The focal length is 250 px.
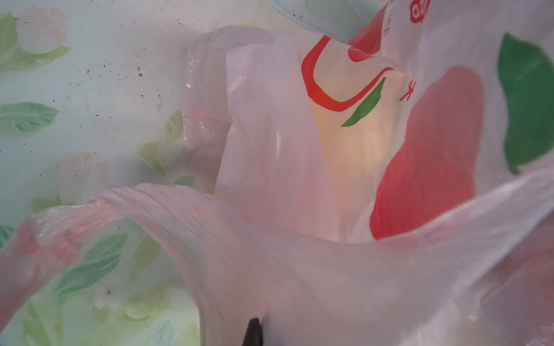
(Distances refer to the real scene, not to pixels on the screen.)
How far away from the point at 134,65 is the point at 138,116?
0.047m

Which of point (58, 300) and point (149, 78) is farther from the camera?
point (149, 78)

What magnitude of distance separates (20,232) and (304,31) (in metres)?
0.309

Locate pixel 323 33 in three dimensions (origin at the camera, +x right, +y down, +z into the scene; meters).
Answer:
(0.052, -0.150, 0.300)

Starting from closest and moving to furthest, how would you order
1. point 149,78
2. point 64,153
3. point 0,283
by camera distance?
1. point 0,283
2. point 64,153
3. point 149,78

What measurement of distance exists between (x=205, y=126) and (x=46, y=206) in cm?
13.5

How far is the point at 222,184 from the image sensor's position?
0.712 feet

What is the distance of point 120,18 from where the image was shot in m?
0.231

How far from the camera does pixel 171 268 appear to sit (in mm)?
193

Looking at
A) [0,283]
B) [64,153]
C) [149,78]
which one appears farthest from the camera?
[149,78]

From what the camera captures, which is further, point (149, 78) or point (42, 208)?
point (149, 78)

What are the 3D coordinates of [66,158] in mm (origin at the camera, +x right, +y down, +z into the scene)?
(-169, -11, 190)

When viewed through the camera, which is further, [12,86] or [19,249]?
[12,86]

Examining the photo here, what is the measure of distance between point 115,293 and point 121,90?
0.519 feet

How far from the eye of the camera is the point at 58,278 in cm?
17.0

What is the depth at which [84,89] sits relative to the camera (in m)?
0.207

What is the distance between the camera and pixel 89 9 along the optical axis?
0.225m

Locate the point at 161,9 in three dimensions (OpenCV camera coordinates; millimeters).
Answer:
(-116, -151, 246)

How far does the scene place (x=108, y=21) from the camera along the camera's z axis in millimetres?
227

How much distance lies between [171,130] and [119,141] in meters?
0.043

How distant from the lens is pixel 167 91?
0.228 meters

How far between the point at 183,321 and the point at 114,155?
0.138 meters

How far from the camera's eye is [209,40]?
0.829ft
